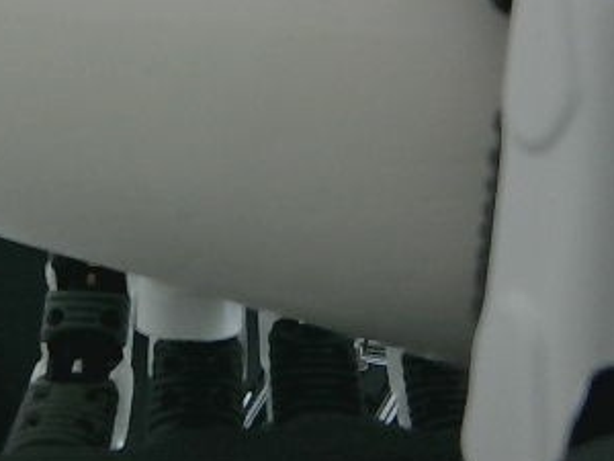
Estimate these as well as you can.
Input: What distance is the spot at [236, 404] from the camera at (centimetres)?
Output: Around 16.2 centimetres.
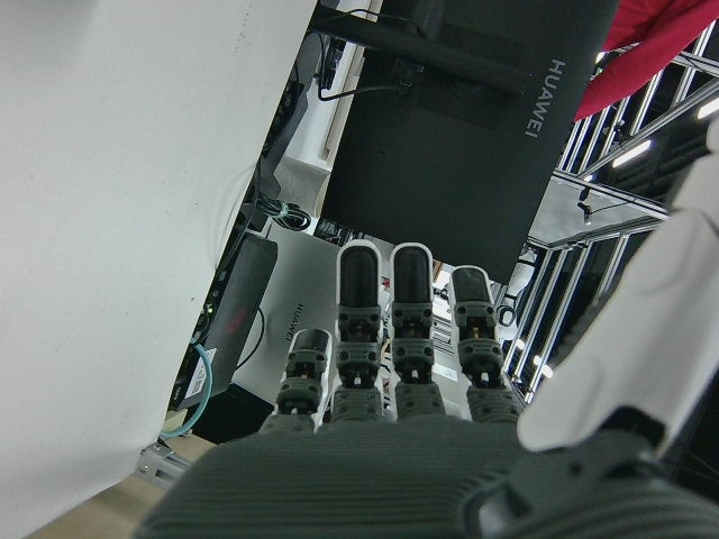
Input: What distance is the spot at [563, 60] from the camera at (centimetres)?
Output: Around 70.7 centimetres.
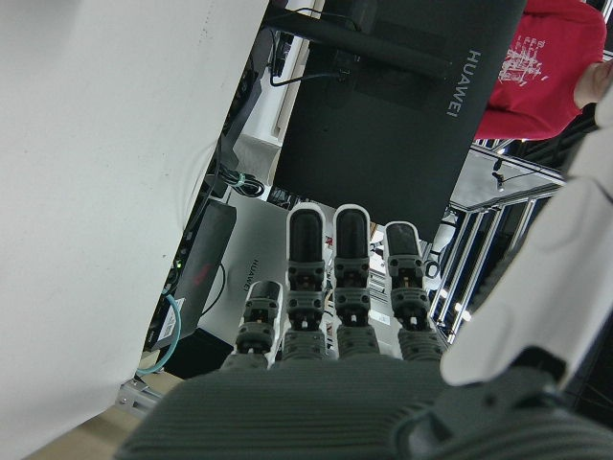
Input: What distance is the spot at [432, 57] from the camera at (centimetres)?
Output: Around 66.5 centimetres.
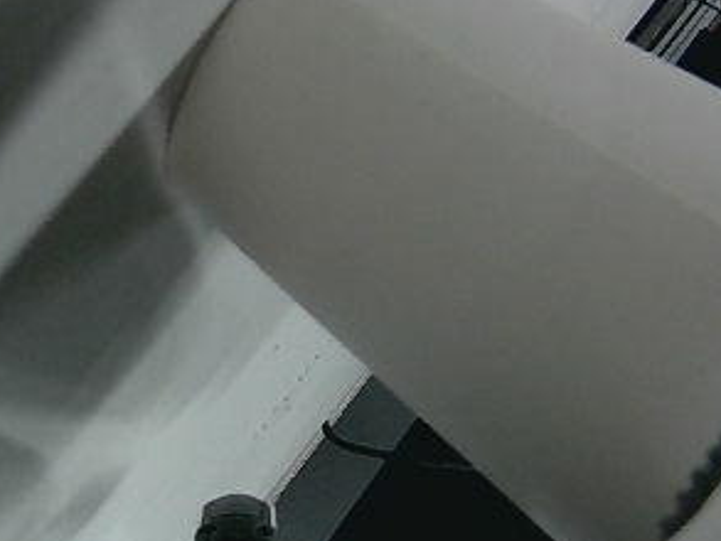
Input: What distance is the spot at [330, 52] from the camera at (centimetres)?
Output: Around 15.2 centimetres.
